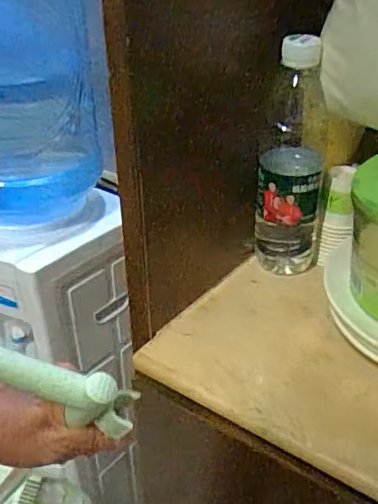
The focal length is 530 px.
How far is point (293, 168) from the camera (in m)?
0.490
